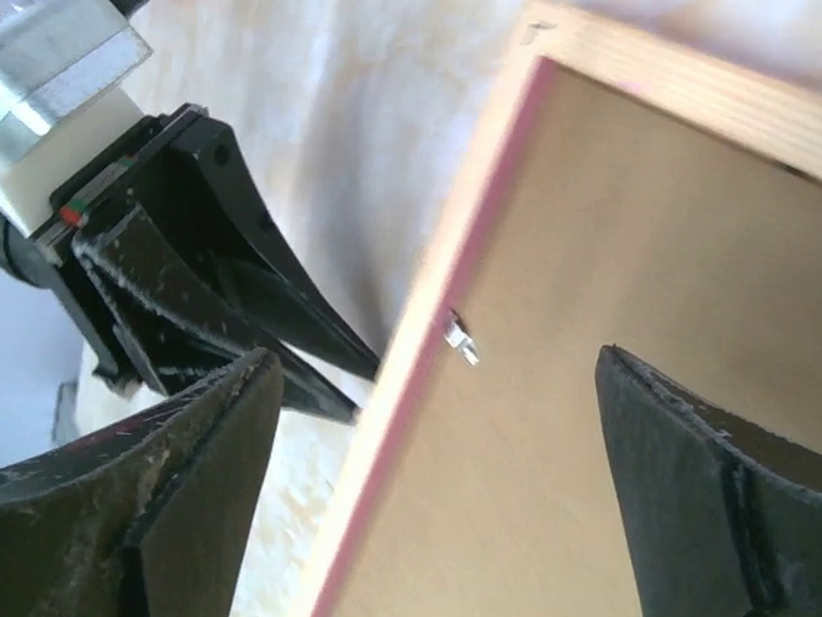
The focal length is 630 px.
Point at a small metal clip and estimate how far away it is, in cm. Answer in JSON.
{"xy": [461, 342], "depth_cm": 23.9}
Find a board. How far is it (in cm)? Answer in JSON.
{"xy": [697, 218], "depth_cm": 17.1}
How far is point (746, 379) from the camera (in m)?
0.161
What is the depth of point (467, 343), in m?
0.236
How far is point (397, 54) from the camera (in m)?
0.269
